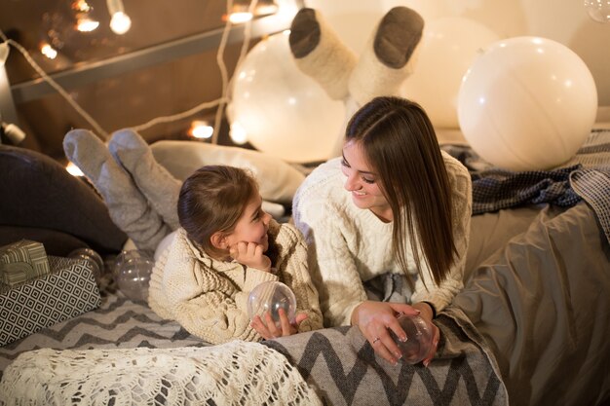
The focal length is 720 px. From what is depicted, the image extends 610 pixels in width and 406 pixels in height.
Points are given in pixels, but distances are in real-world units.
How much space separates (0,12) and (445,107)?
6.55 ft

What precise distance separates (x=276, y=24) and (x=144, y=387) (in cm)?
264

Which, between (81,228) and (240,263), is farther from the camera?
(81,228)

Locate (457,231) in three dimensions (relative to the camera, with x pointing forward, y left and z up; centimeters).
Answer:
(173, -36, -7)

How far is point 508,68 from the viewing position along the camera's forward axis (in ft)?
6.98

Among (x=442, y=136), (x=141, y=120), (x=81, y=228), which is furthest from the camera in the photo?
(x=141, y=120)

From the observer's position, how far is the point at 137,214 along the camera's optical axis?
2.15m

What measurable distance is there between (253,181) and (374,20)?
1.87 meters

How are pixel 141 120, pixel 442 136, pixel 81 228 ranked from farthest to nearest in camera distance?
pixel 141 120
pixel 442 136
pixel 81 228

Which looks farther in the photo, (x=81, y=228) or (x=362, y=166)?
(x=81, y=228)

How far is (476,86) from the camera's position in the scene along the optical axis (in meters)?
2.19

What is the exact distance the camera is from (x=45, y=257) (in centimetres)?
189

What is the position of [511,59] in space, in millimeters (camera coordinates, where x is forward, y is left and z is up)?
(2141, -610, 424)

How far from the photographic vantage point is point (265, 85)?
2.78m

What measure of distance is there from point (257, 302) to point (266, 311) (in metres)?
0.03

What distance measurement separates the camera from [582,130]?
2.20 meters

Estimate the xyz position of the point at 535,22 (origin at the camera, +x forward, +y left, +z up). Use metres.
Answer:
(2.86, -0.91, 0.71)

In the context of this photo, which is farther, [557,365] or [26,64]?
[26,64]

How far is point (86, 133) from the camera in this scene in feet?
6.99

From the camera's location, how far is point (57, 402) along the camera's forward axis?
4.04 ft

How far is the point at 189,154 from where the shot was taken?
7.81 feet

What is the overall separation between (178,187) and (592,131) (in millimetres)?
1436

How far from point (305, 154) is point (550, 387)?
4.69ft
